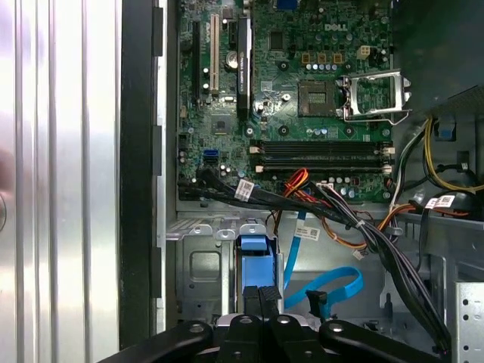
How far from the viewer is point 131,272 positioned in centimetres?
18.0

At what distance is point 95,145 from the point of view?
0.36 metres

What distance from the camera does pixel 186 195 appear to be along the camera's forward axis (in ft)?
1.10

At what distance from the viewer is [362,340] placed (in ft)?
0.34

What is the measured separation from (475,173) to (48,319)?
0.53m

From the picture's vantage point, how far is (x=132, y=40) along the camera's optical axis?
0.599 ft

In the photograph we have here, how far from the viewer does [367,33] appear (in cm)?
34.4

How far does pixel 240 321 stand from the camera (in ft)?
0.38

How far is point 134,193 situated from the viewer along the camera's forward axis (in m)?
0.18

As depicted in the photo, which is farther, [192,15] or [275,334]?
[192,15]

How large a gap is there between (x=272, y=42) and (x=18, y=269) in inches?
15.79

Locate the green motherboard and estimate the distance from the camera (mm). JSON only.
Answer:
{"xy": [302, 84], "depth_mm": 341}

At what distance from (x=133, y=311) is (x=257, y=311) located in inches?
3.38

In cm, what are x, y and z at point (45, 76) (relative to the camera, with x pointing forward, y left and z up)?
(35.5, 23.3, 13.0)

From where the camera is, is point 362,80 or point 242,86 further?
point 362,80

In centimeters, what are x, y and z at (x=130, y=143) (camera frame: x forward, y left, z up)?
(18.1, 6.7, 2.5)

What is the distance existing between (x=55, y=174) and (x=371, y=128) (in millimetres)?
373

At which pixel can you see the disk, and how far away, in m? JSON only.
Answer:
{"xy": [253, 258], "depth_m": 0.199}

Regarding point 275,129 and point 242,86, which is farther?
point 275,129
